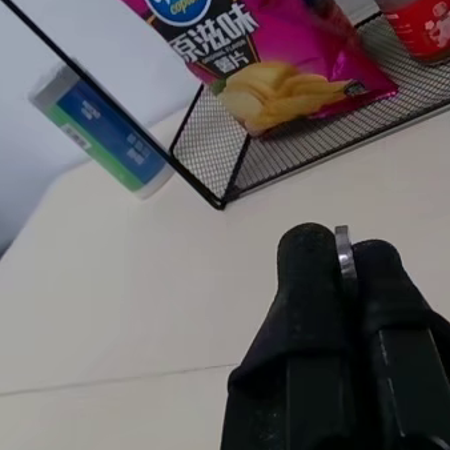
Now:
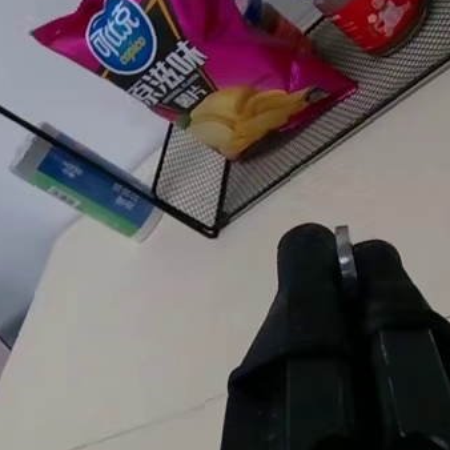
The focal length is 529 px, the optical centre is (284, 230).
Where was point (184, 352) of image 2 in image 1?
[168, 315]
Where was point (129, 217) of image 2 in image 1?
[136, 172]
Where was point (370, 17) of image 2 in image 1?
[428, 24]
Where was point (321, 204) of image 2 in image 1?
[337, 197]
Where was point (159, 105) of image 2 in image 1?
[197, 64]
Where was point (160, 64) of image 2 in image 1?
[209, 22]
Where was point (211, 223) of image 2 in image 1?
[220, 194]
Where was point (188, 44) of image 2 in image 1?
[242, 8]
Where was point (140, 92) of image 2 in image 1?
[182, 46]
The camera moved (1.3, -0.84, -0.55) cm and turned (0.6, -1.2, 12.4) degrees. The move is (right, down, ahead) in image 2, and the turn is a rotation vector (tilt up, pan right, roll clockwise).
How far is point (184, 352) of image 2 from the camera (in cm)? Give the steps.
Same point in image 1: (168, 315)
Lens distortion: small
With the camera's turn undone = (168, 315) rotated by (-0.6, 1.2, -12.4) degrees = (201, 342)
Parallax in x = 201 - 184 = 17 px
Pixels from centre = 201 - 284 = -83 px
Depth = (focal length × move right - pixels from centre × move ahead) / parallax = (529 × 1.3 - (-83) × (-0.55)) / 17 = (687.7 - 45.65) / 17 = 642.05 / 17 = 37.8 cm
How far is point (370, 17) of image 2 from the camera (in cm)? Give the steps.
Same point in image 1: (428, 24)
Lens distortion: small
With the camera's turn undone = (428, 24) rotated by (-0.6, 1.2, -12.4) degrees = (392, 2)
Parallax in x = 392 - 370 = 22 px
Pixels from centre = 392 - 284 = 108 px
Depth = (focal length × move right - pixels from centre × move ahead) / parallax = (529 × 1.3 - 108 × (-0.55)) / 22 = (687.7 - (-59.4)) / 22 = 747.1 / 22 = 34.0 cm
